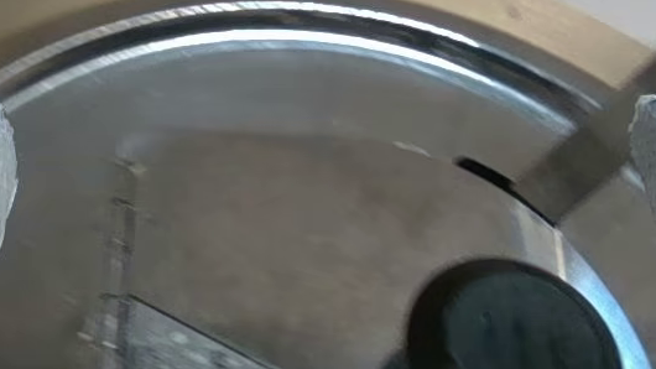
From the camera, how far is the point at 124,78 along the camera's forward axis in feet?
0.711

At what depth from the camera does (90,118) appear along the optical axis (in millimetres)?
208

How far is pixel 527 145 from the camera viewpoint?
0.233m

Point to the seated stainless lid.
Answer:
[255, 209]

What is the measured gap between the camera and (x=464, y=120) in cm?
23.4

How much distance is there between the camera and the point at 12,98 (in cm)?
20.4

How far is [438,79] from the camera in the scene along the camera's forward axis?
0.791 ft

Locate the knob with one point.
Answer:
[515, 362]

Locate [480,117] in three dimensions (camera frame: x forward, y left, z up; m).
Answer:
(0.235, -0.043, 0.019)

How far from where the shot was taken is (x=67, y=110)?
0.680 feet

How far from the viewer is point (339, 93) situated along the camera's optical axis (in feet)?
0.758

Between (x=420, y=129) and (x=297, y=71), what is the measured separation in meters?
0.039

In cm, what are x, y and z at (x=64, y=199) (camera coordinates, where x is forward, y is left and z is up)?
(19.2, 6.5, -0.4)
